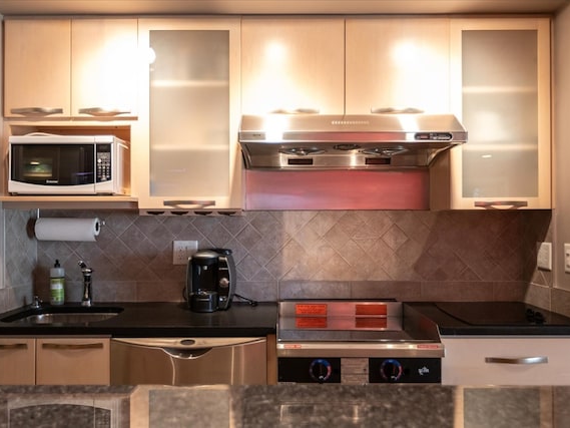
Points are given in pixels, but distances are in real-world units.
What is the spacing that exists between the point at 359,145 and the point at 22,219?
1.78 m

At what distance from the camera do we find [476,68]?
230cm

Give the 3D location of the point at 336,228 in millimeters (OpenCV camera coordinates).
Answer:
(279, 77, 2582)

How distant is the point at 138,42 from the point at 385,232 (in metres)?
1.59

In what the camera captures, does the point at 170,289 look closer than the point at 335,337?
No

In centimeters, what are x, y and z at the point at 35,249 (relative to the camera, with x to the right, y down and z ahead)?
(-137, 19, 256)

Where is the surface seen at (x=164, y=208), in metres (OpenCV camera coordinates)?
(-0.58, -0.02, 2.27)

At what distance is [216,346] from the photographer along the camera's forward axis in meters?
1.98

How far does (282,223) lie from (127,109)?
38.7 inches

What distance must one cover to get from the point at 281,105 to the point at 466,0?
0.96 m

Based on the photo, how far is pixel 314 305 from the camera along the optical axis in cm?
250

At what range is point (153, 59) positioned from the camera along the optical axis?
2.28 meters

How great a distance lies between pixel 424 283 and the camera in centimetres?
258

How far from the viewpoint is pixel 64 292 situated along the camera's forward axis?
254cm

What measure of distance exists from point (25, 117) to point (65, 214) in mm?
568

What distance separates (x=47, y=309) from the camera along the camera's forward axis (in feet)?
7.94

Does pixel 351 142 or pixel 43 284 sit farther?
pixel 43 284

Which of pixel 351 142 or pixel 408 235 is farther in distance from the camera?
pixel 408 235

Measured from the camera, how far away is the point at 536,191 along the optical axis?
227cm

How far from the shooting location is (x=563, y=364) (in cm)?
198

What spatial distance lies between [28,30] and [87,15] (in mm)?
289
